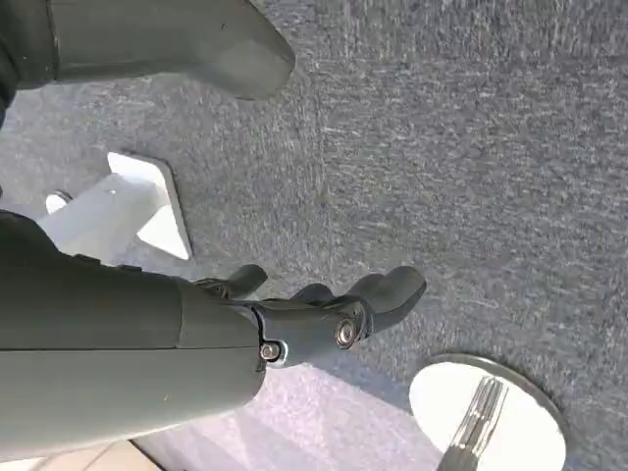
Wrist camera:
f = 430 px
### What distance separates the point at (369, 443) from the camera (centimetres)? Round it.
121

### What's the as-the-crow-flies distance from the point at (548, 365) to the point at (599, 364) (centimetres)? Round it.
8

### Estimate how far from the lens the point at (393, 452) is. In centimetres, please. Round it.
116

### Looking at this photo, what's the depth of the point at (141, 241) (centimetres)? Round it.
140

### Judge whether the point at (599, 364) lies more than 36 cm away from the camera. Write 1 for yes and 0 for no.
1

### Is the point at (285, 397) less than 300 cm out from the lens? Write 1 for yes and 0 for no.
1

